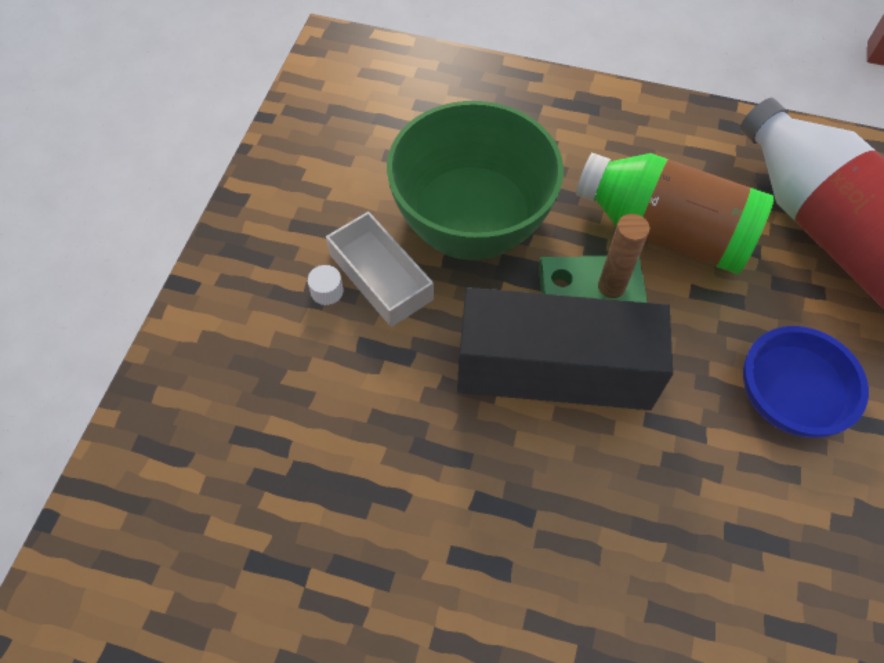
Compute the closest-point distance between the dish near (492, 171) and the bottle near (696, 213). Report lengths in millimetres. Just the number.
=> 14
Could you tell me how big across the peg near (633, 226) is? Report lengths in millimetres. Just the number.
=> 18
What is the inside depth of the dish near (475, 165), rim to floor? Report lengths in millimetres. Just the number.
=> 47
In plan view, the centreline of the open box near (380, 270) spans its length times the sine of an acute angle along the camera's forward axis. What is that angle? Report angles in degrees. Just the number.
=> 52
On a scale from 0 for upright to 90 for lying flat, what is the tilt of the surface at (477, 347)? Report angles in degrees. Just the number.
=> 89
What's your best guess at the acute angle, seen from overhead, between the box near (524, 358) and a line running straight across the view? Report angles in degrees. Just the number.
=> 6
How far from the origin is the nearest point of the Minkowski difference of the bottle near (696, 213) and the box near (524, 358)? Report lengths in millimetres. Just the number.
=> 64
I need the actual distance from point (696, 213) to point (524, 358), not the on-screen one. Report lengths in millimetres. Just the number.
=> 155
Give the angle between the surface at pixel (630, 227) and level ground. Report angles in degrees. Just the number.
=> 0
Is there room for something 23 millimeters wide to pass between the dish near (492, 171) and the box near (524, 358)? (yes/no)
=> Yes
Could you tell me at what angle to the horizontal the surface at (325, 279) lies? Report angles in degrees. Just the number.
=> 0
